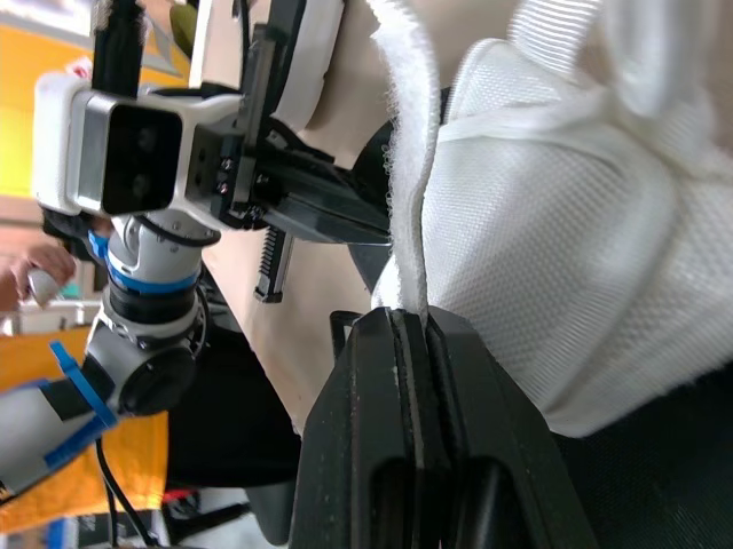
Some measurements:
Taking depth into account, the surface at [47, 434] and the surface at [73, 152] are 8.9 inches apart.
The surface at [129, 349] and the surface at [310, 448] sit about 11.7 inches from each other.
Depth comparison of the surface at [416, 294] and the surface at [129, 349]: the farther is the surface at [129, 349].
